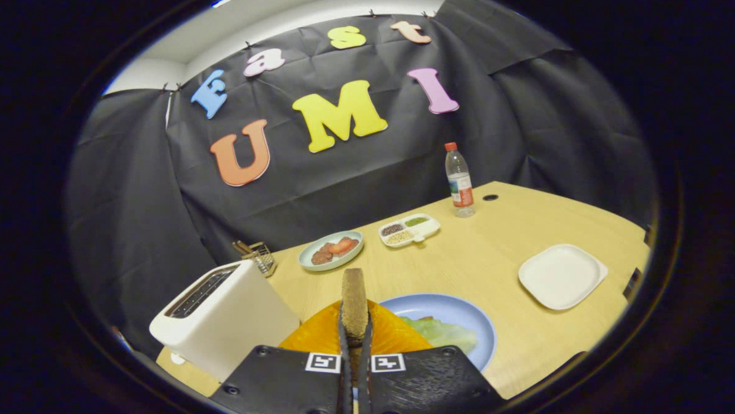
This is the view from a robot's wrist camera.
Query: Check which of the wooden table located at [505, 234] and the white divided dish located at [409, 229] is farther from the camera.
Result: the white divided dish
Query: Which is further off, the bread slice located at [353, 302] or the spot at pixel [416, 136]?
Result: the spot at pixel [416, 136]
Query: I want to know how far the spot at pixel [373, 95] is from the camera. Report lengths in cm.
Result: ~77.2 cm
